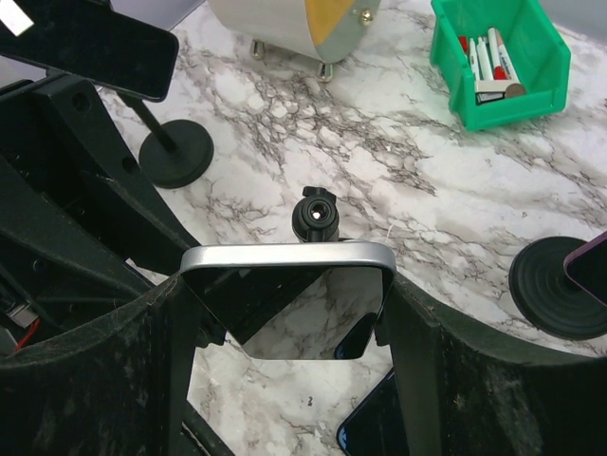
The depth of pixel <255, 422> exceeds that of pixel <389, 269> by 279 millimetres.
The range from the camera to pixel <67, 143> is 162 millimetres.
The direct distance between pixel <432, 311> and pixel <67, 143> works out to 163 millimetres.
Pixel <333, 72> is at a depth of 565 millimetres.
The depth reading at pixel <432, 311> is 98 millimetres.
